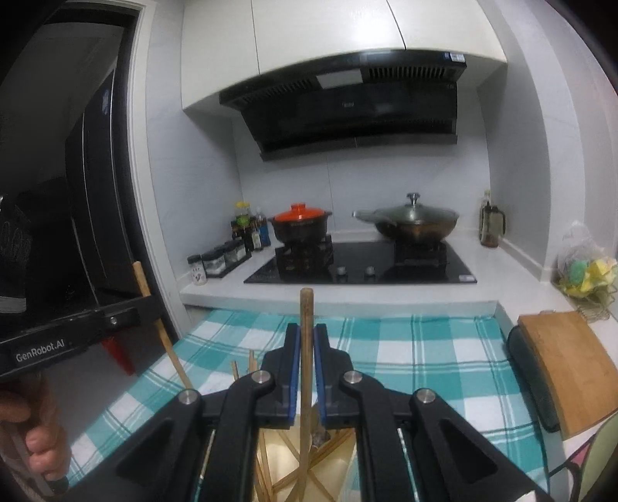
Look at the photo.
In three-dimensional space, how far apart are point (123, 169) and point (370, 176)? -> Roughly 101.1 cm
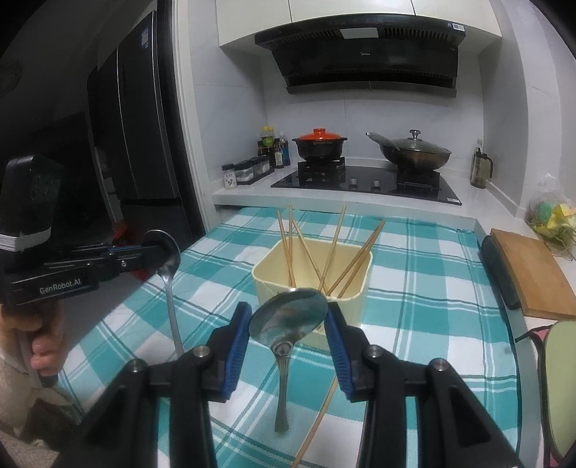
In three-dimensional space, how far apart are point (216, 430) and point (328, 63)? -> Roughly 128.6 cm
